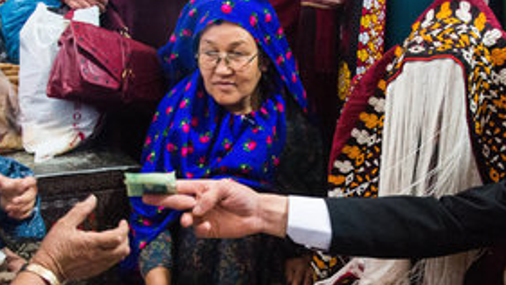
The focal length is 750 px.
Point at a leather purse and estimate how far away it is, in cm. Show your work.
Location: (105, 67)
Edge pixels: (56, 56), (162, 80)
Size in pixels = √((162 - 56)² + (80 - 56)²) = 109 px
True size ≈ 27.0 cm
Depth = focal length × true size / size in pixels = 750 × 27.0 / 109 = 185.8 cm
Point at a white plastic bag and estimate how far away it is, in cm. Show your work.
Location: (35, 101)
Edge pixels: (36, 6), (58, 154)
Size in pixels = √((58 - 36)² + (154 - 6)²) = 150 px
True size ≈ 37.9 cm
Depth = focal length × true size / size in pixels = 750 × 37.9 / 150 = 189.5 cm
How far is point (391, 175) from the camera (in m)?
1.463
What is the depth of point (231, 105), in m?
1.741
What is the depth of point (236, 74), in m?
1.688
